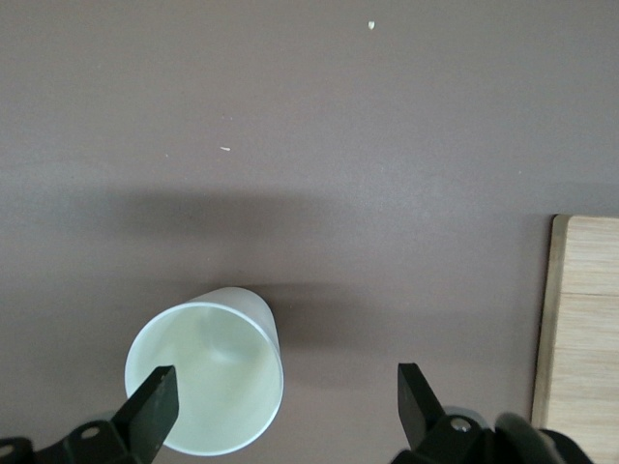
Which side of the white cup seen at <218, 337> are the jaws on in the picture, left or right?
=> Right.
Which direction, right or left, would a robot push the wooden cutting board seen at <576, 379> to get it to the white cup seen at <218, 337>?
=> Left.
